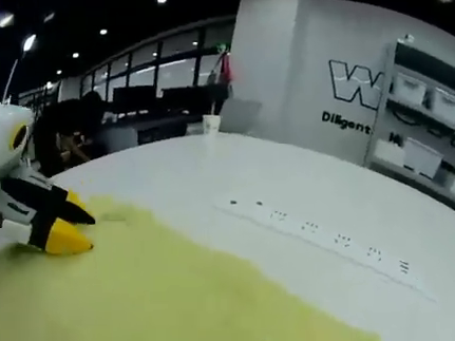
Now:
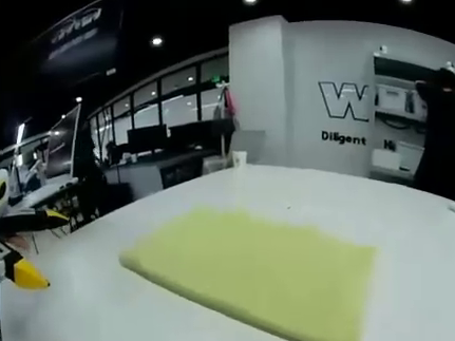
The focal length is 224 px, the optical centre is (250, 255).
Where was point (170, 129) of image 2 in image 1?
[163, 91]
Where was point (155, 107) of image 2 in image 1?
[153, 68]
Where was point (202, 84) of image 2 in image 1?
[204, 50]
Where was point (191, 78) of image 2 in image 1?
[195, 43]
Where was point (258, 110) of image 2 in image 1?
[256, 79]
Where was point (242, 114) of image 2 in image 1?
[239, 83]
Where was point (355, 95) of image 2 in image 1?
[367, 80]
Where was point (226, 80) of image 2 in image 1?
[229, 47]
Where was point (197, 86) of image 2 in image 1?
[199, 50]
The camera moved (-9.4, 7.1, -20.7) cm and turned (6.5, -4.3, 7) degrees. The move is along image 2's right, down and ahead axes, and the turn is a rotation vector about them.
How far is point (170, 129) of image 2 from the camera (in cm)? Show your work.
Same point in image 1: (163, 91)
Lens distortion: too large to triangulate
Depth by eye ≈ 330.1 cm
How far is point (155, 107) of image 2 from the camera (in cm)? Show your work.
Same point in image 1: (153, 68)
Lens distortion: too large to triangulate
Depth by eye ≈ 350.2 cm
